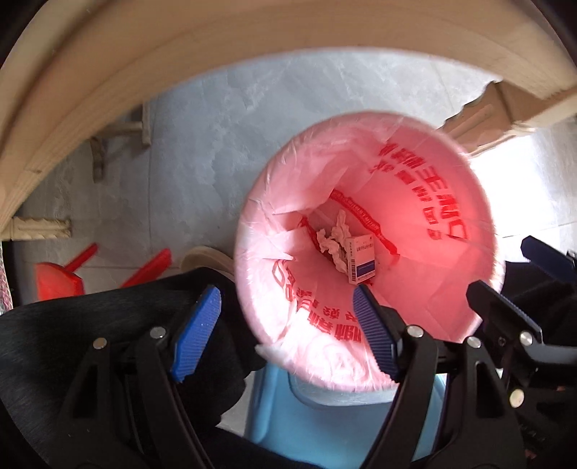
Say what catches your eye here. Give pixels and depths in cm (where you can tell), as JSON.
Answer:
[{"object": "grey tiled floor", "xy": [223, 119], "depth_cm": 45.6}, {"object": "bin", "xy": [360, 252], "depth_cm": 39.1}, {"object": "pink liner bag", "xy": [444, 231], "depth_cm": 22.7}, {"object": "blue band", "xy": [365, 269]}]

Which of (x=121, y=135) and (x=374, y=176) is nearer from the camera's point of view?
(x=374, y=176)

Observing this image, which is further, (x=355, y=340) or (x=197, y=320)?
(x=355, y=340)

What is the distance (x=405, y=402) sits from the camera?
1.63 inches

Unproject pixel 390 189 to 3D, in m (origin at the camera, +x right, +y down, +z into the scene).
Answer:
(0.143, -0.061, 0.287)

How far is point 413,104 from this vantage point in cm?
40.8

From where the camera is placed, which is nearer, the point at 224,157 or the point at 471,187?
the point at 471,187

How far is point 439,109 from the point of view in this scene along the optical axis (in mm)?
400

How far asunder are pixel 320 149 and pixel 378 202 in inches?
7.59

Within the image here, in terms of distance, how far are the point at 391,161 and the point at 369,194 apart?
0.362 feet

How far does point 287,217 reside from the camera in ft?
0.841

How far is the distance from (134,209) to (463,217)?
2.219 ft

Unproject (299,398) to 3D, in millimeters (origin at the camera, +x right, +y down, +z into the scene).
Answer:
(16, 250, 266)

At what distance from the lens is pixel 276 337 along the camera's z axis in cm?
17.7

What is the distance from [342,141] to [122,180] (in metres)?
0.610

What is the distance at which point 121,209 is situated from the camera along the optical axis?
49.4 centimetres

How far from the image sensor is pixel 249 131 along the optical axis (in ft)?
1.478

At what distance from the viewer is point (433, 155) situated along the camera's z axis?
17.7 cm
